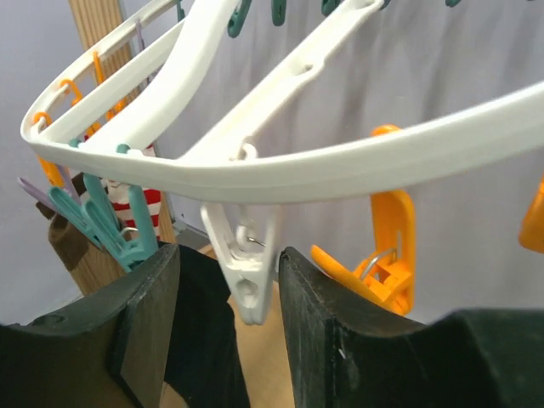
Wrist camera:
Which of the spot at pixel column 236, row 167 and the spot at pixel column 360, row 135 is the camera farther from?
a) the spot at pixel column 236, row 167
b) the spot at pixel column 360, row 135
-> b) the spot at pixel column 360, row 135
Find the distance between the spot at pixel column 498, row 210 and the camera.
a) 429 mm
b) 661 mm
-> a) 429 mm
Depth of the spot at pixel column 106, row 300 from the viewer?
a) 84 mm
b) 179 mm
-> a) 84 mm
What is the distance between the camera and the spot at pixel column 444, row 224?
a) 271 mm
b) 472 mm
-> b) 472 mm
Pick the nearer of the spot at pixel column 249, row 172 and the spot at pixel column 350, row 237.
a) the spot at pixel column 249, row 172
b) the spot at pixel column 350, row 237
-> a) the spot at pixel column 249, row 172
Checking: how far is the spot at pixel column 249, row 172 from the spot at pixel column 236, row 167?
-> 4 mm
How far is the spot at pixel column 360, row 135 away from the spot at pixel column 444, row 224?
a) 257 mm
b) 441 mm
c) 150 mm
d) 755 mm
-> c) 150 mm
